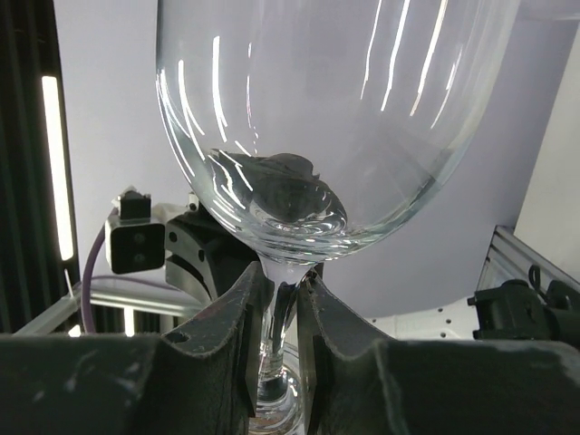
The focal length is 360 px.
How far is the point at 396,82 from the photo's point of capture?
0.340ft

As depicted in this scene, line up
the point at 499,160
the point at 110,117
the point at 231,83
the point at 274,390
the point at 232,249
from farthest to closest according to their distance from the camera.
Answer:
the point at 110,117
the point at 499,160
the point at 232,249
the point at 274,390
the point at 231,83

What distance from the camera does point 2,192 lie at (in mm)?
1844

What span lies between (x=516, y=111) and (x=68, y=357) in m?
0.79

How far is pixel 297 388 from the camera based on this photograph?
158 mm

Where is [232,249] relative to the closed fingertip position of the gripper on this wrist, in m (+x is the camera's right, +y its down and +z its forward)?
(-0.034, -0.001, 0.083)

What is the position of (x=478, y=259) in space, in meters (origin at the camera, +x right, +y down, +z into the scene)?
(0.404, 0.084, 0.754)

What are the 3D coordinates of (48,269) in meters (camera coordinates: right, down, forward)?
(-1.529, 0.311, 2.226)

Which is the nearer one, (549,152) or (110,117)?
(549,152)

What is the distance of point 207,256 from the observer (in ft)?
0.73

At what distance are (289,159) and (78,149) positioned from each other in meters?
0.81

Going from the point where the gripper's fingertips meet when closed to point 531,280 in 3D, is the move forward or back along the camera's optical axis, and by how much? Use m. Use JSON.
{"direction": "forward", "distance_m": 0.422}

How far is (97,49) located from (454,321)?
31.20 inches

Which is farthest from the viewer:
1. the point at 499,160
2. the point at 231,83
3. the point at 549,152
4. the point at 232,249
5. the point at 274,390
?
the point at 499,160

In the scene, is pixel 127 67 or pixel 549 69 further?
pixel 127 67

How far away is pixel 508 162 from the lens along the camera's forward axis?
681 mm

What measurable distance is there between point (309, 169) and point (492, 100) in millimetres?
681

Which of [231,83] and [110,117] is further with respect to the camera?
[110,117]

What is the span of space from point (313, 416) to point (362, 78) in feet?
0.29

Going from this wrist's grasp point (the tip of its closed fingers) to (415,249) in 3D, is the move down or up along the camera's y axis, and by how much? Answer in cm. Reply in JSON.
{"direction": "down", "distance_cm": 4.2}

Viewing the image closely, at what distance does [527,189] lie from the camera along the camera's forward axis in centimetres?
63.6

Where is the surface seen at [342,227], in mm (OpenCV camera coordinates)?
(17, 2, 116)

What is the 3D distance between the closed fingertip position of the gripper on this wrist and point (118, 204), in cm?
17.9

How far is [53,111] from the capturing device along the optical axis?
2.12 m

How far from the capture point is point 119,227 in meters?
0.26

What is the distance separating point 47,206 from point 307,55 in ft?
8.36

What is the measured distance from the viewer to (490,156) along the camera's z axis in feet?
2.23
